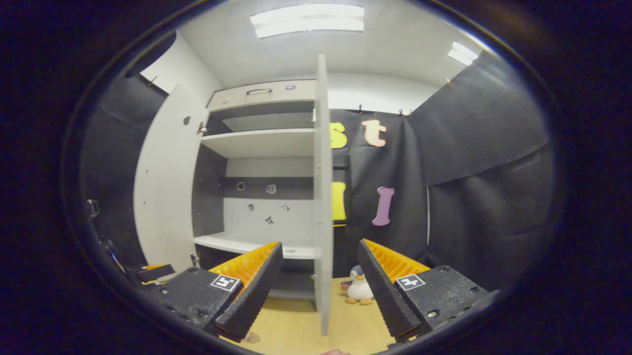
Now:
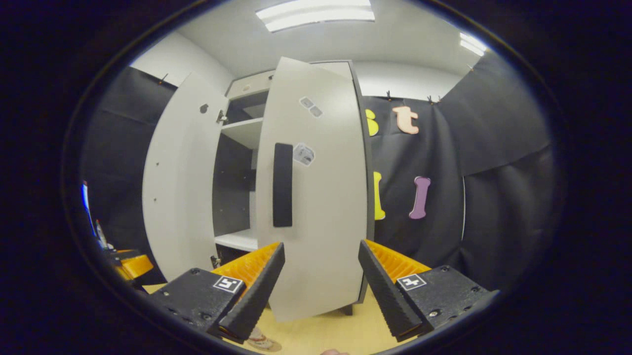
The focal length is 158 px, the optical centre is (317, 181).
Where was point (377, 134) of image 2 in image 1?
[345, 146]
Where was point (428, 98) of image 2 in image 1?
[399, 112]
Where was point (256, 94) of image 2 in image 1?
[234, 108]
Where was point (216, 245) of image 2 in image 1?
[195, 245]
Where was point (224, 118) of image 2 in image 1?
[204, 129]
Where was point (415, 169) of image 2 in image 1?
[380, 180]
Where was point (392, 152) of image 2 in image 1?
[358, 163]
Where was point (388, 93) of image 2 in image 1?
[360, 107]
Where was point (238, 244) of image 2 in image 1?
[218, 245]
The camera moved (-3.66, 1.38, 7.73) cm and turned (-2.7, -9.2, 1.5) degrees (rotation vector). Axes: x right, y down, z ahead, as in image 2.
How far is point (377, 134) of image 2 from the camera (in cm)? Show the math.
Same point in image 1: (345, 146)
Lens distortion: too large to triangulate
Depth: about 90.3 cm
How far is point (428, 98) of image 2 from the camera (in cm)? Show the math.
Same point in image 1: (399, 112)
Lens distortion: too large to triangulate
Depth: about 91.0 cm
